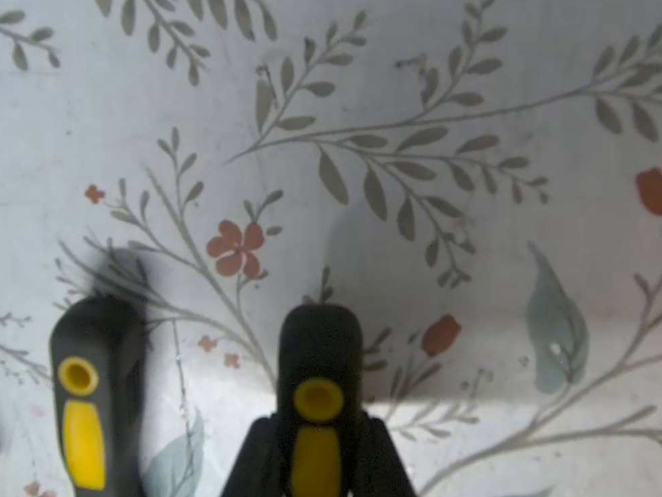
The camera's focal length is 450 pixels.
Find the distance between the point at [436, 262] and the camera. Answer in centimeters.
Approximately 9.9 centimeters.

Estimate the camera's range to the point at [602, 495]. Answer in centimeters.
Approximately 11.5 centimeters.

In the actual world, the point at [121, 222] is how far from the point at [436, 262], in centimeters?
Approximately 7.0 centimeters.

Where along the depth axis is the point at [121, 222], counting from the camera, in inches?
Approximately 4.0 inches.

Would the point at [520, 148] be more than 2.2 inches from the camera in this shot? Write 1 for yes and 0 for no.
1

